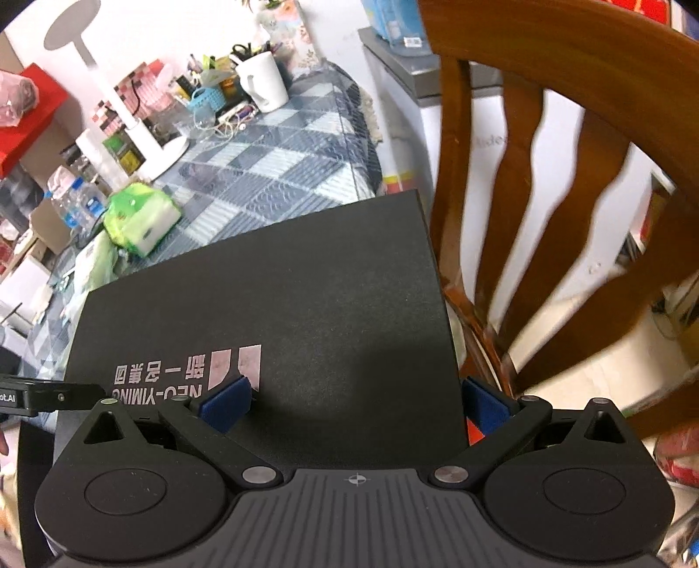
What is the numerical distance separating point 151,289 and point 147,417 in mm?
148

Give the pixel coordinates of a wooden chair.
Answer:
(546, 175)

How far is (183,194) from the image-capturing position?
49.6 centimetres

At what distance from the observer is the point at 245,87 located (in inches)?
20.55

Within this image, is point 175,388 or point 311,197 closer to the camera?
point 175,388

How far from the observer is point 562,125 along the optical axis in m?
0.420

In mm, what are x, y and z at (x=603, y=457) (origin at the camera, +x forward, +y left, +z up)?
(49, -53, -34)

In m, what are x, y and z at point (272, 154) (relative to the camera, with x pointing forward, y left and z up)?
(0.463, 0.133, 0.228)

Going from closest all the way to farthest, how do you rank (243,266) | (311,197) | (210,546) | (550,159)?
(210,546) < (243,266) < (311,197) < (550,159)

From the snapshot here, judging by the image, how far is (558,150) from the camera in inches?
18.04

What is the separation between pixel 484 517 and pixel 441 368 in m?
0.081

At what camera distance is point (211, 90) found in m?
0.607

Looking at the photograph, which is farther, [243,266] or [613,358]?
[613,358]

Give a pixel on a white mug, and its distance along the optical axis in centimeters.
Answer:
[262, 83], 52.1 centimeters

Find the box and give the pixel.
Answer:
(306, 306)

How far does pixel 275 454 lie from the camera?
12.0 centimetres

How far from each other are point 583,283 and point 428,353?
107.9 centimetres

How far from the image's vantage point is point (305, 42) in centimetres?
61.8

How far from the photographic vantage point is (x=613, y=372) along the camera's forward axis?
799mm

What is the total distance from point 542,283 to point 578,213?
9.2 cm
